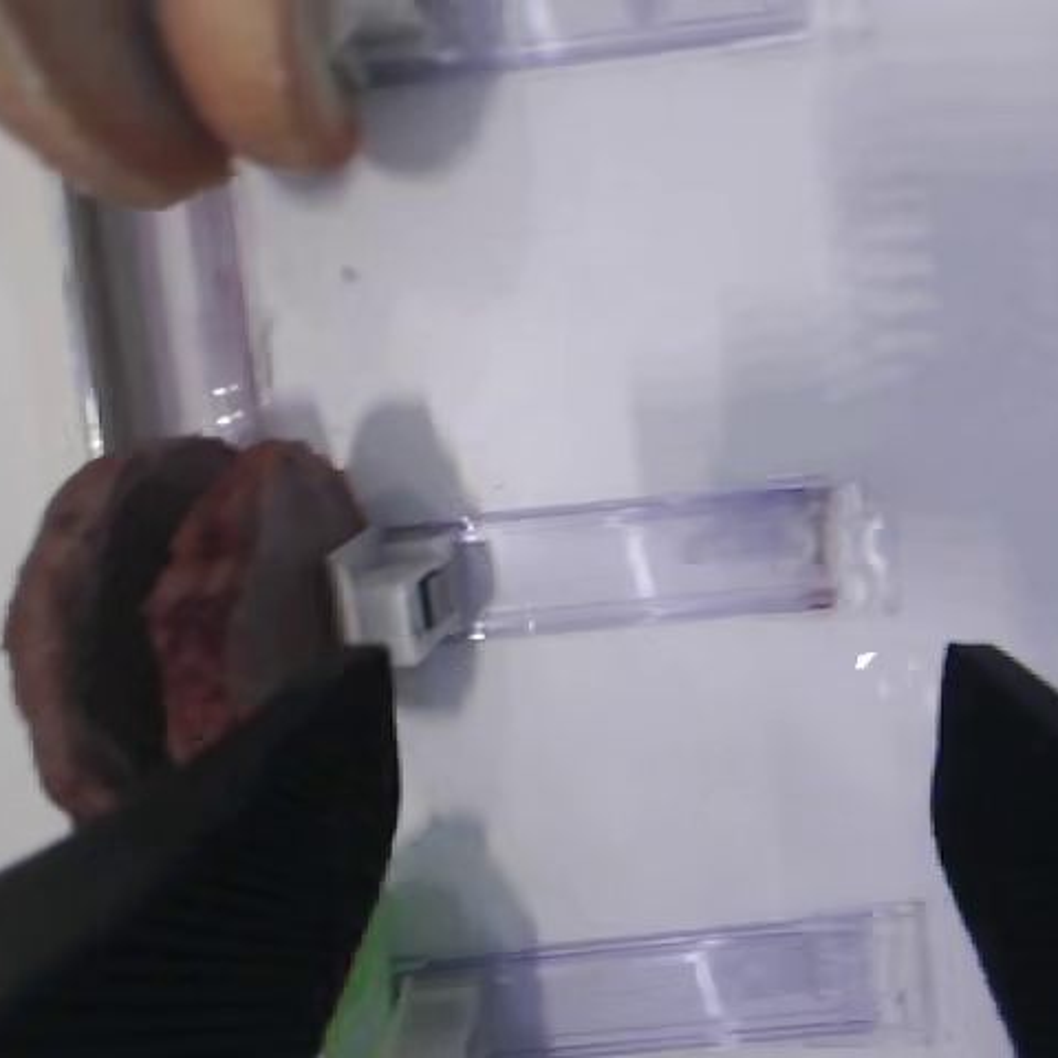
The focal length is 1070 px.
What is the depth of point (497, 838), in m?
0.309
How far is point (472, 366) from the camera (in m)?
0.286
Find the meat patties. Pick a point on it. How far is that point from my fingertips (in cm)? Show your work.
Where the fingertips would meet: at (663, 715), depth ≈ 12.2 cm
Meat patties: at (155, 618), depth ≈ 20.4 cm
Ahead = object depth − fingertip depth = 20.4 − 12.2 = 8.2 cm
Right of the fingertips ≈ -9.6 cm
Down from the fingertips ≈ -0.2 cm
Total distance = √(ahead² + right² + down²) = √(8.2² + (-9.6)² + (-0.2)²) = 12.6 cm
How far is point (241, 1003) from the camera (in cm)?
8.2
